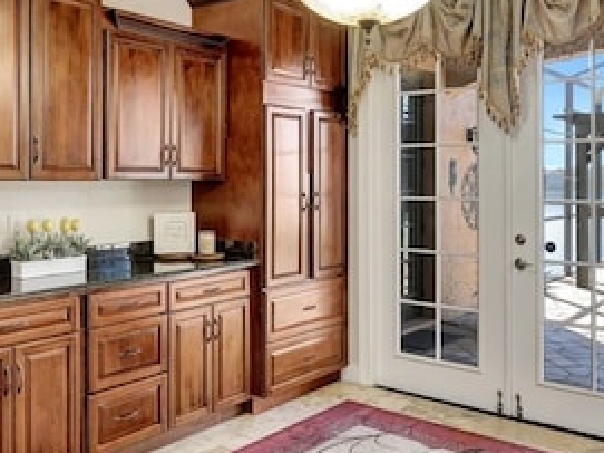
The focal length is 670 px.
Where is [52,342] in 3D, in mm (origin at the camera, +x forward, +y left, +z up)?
(2981, 1099, -502)

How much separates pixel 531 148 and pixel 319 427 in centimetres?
195

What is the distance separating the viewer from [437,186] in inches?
164

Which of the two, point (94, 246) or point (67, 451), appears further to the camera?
point (94, 246)

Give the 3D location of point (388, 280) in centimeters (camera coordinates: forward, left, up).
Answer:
(446, -57, -34)

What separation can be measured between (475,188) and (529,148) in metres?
0.40

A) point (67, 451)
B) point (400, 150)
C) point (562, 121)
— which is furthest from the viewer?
point (400, 150)

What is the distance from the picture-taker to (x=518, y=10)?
11.9 feet

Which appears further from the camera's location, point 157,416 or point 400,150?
point 400,150

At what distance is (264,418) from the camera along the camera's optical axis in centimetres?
394

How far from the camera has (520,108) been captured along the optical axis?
3.72m

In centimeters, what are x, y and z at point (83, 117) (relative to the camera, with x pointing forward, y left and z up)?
(333, 110, 55)

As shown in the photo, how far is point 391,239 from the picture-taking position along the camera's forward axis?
4.41 meters

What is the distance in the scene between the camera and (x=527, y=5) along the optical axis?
11.8 ft

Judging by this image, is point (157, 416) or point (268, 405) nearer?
point (157, 416)

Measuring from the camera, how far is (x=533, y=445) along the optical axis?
11.6 feet

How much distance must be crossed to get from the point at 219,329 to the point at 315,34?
75.9 inches

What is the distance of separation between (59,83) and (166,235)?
3.65 feet

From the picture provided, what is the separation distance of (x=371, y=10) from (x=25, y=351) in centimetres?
201

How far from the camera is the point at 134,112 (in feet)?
11.8

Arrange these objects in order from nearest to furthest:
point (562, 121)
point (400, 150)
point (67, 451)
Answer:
point (67, 451) → point (562, 121) → point (400, 150)

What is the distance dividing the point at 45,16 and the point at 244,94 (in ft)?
4.10

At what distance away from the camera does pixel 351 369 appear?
15.1ft
